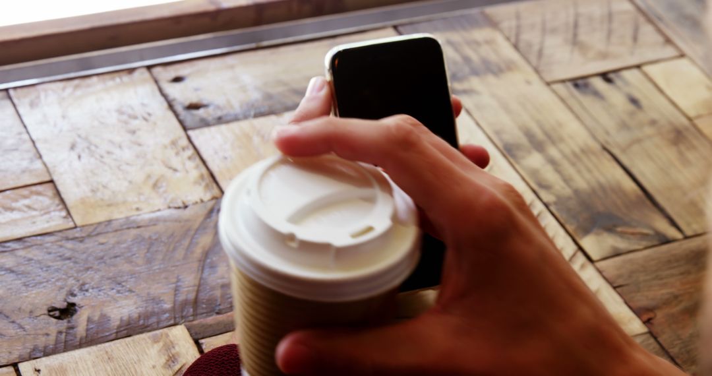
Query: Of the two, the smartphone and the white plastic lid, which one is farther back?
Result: Probably the smartphone.
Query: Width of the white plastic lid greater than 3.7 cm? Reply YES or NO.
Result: YES.
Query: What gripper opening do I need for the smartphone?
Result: Probably around 6 cm.
